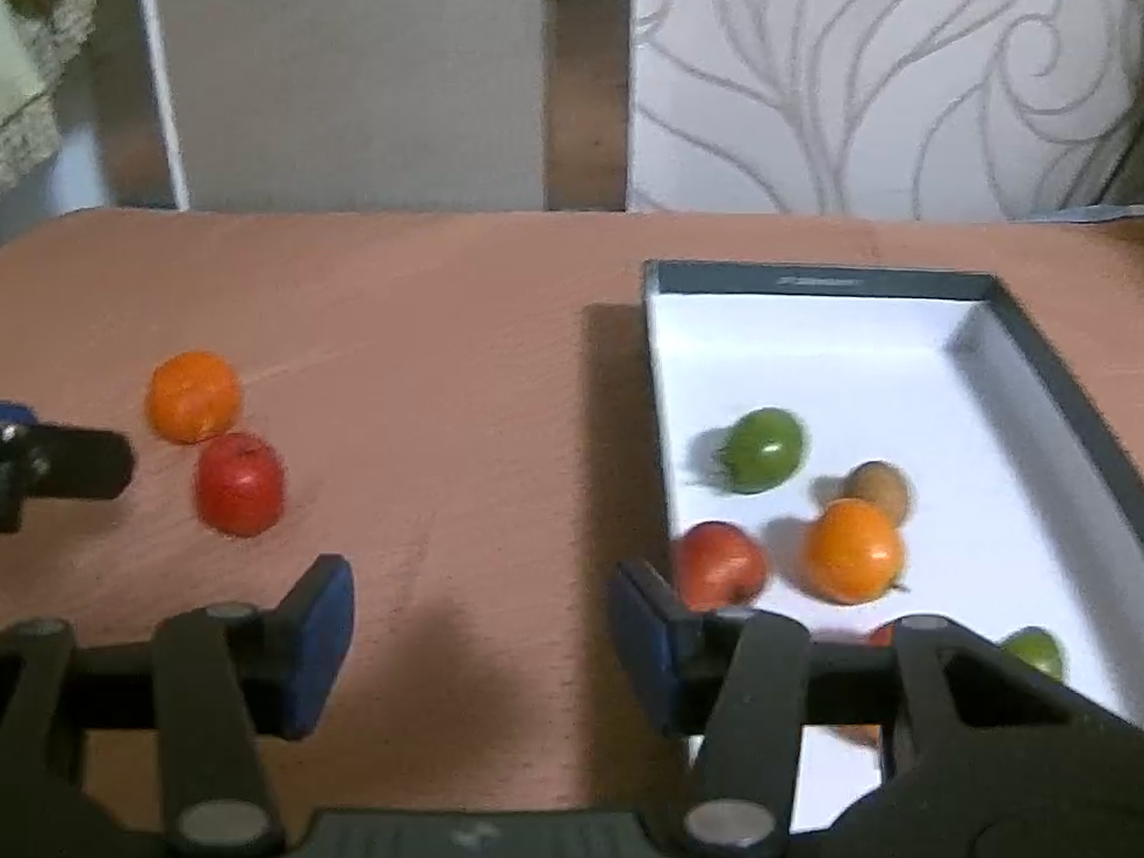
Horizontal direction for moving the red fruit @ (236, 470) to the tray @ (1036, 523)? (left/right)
right

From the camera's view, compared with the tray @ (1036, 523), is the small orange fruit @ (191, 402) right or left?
left

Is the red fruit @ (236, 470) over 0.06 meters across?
nope

